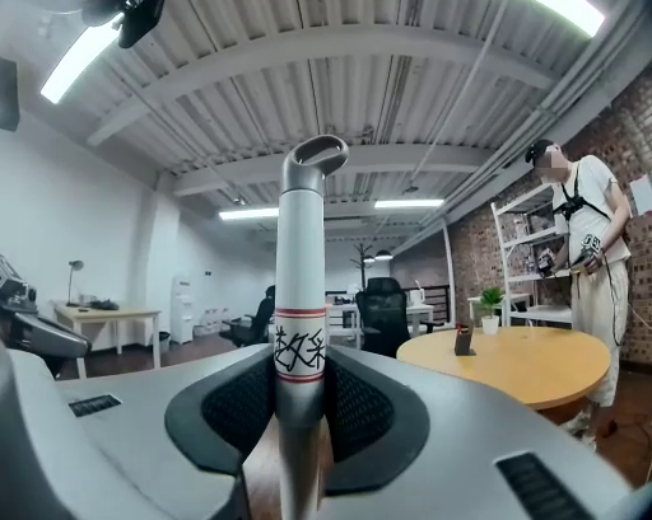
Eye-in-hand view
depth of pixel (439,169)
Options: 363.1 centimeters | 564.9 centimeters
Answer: 363.1 centimeters
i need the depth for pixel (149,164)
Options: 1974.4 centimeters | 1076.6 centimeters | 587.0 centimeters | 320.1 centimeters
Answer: 320.1 centimeters
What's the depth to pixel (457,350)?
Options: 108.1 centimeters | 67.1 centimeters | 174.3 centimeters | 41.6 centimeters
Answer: 108.1 centimeters
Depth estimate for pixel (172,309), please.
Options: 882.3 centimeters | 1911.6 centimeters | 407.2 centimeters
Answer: 407.2 centimeters
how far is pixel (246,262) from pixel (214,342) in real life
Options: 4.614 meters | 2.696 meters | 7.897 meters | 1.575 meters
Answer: 4.614 meters
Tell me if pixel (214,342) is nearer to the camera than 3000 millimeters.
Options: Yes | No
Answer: No
